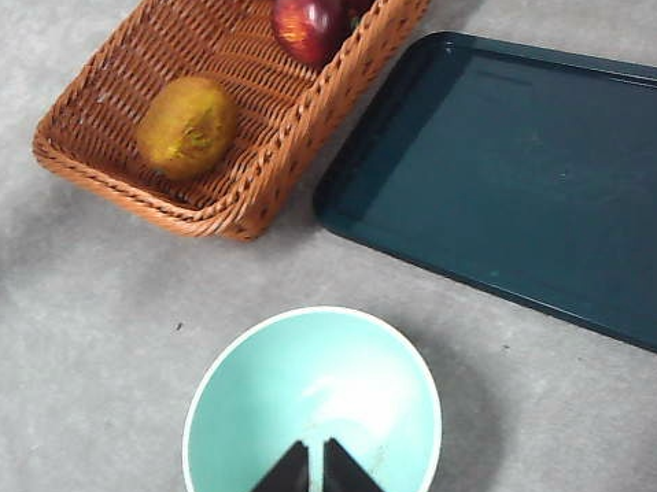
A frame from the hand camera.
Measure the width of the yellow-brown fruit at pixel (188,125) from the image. Roughly 5.6 centimeters.
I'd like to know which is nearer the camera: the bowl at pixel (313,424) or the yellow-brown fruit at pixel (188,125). The bowl is closer.
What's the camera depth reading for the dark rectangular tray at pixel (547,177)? The dark rectangular tray at pixel (547,177) sits about 34.8 centimeters away.
